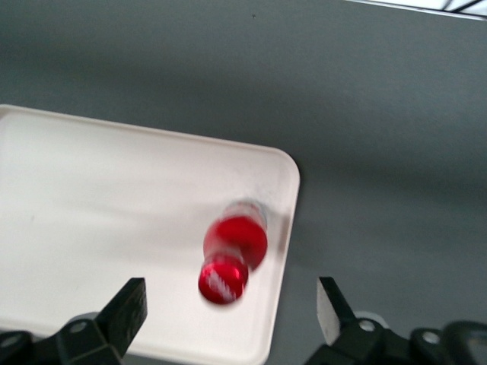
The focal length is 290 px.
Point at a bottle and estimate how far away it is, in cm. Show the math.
Location: (236, 239)
Endpoints: (203, 248), (264, 255)
Size in the image = sqrt((264 - 203)^2 + (255 - 248)^2) = 61 px
Real size: about 4.8 cm
Distance from the camera = focal length * real size / size in the image = 290 * 4.8 / 61 = 22.8 cm
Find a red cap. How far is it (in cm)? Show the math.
Location: (224, 275)
Endpoints: (216, 302), (230, 255)
Size in the image = sqrt((230 - 216)^2 + (302 - 255)^2) = 49 px
Real size: about 2.8 cm
Distance from the camera = focal length * real size / size in the image = 290 * 2.8 / 49 = 16.6 cm
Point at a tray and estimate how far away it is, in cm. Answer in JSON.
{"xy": [109, 203], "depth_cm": 34.9}
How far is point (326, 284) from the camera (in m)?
0.128
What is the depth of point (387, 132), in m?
0.334
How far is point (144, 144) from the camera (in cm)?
34.3
